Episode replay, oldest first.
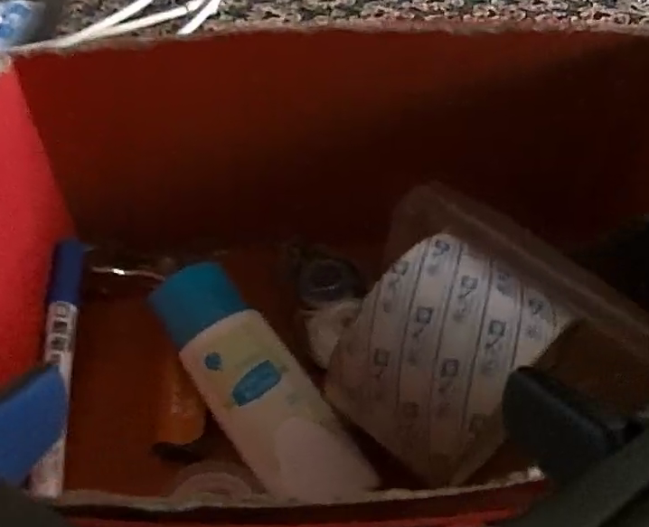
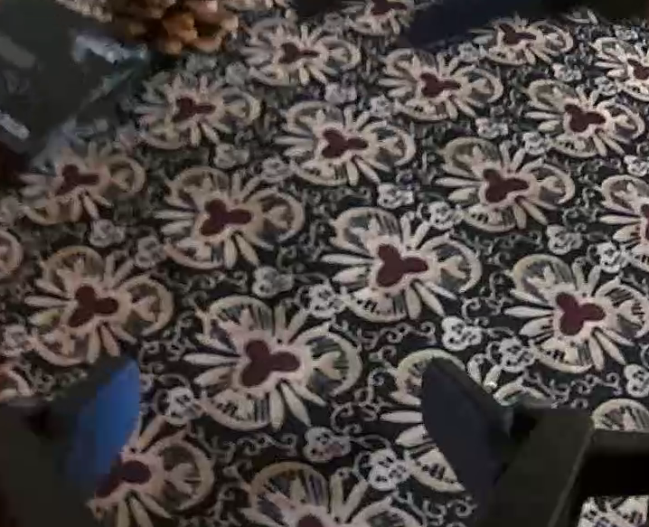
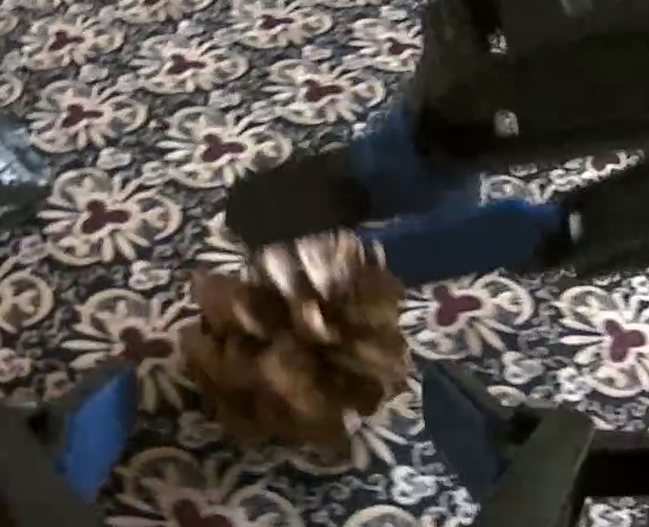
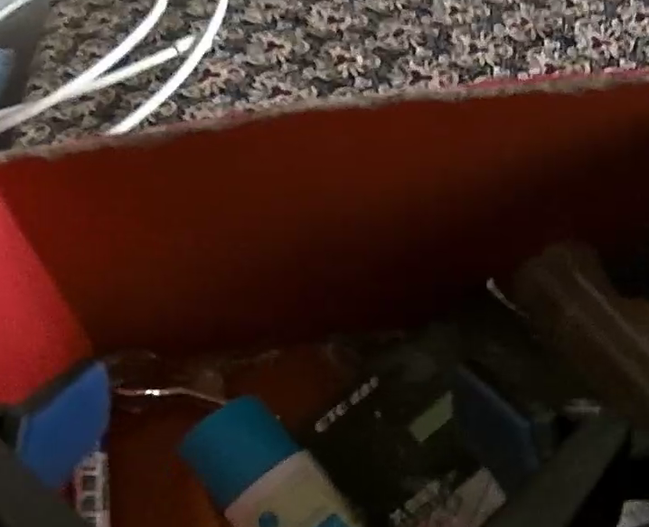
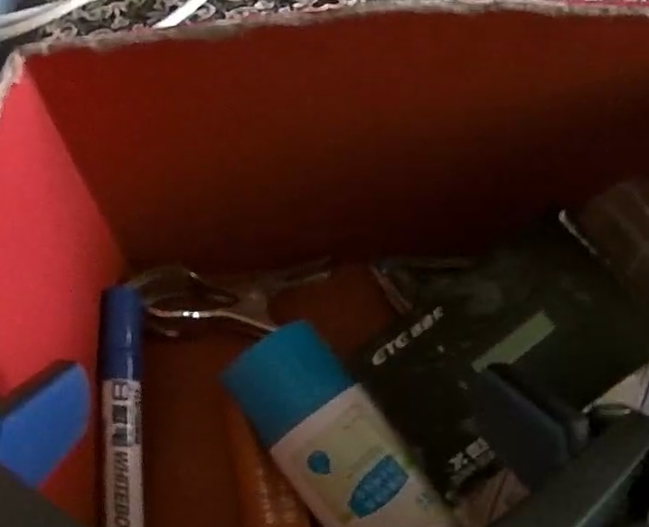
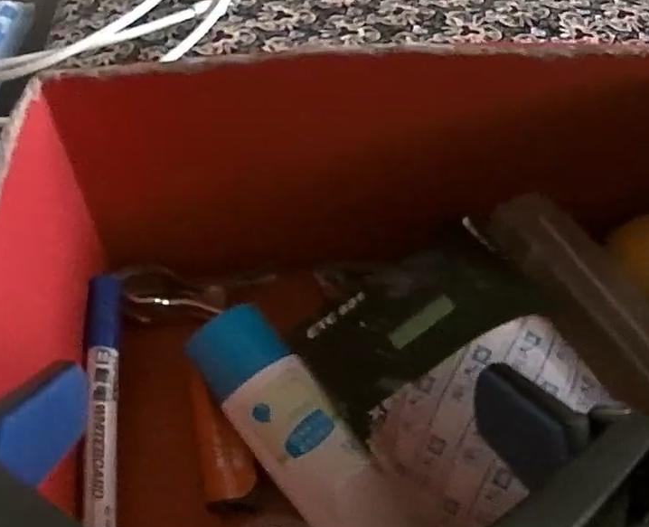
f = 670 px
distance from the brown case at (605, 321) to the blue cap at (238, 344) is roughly 14.2 centimeters
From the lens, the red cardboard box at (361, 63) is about 22.6 centimeters away.
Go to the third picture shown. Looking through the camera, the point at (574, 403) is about 17.4 centimeters away.
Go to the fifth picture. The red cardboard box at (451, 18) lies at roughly 16.4 centimeters from the camera.
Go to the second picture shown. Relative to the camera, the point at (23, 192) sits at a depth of 20.4 centimeters.
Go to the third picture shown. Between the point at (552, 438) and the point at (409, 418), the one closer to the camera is the point at (552, 438).
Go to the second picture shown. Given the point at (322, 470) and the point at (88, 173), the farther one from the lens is the point at (88, 173).
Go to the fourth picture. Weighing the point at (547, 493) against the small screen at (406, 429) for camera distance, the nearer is the point at (547, 493).
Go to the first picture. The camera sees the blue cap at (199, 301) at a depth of 28.0 centimeters.
